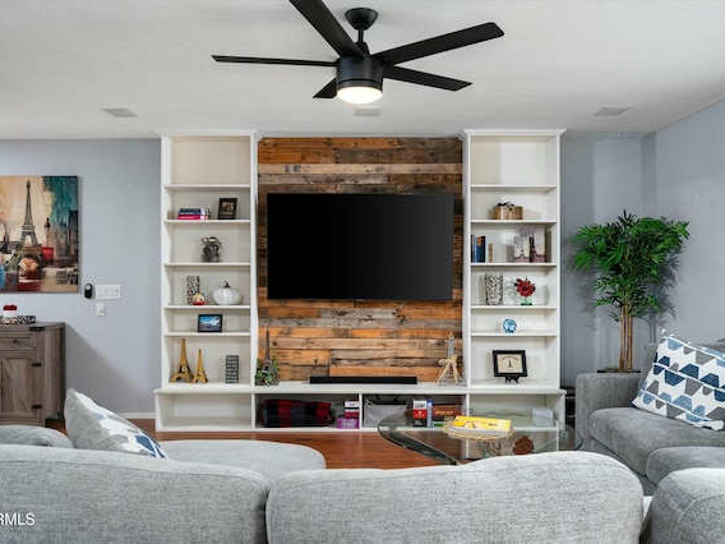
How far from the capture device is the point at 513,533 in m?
1.11

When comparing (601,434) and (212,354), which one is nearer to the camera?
(601,434)

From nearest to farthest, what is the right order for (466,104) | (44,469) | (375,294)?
(44,469)
(466,104)
(375,294)

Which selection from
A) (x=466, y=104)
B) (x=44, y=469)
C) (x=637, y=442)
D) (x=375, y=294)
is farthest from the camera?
(x=375, y=294)

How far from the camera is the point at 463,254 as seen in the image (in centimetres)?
540

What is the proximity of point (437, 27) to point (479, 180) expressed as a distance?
257 centimetres

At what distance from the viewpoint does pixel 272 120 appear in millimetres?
4876

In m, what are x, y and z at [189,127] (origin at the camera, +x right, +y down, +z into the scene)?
(-1.40, -1.17, 5.09)

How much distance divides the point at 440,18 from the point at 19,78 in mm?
2574

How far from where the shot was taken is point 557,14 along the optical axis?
2.87 m

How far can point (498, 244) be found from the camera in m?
5.48

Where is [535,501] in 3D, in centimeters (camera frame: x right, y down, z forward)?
(31, 41, 113)

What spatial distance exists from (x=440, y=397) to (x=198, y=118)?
2991mm

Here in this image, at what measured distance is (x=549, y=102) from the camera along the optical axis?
4.36 metres

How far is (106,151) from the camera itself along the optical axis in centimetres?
552

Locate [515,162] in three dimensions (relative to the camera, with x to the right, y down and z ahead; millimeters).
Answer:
(1314, -941, 5483)

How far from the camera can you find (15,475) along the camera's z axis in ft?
4.01

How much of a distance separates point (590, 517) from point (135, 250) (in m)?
5.04

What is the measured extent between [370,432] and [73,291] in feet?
9.36

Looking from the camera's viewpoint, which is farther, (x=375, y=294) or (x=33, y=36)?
(x=375, y=294)

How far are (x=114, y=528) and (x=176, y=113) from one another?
3.93m

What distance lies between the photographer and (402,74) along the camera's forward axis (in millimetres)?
2976
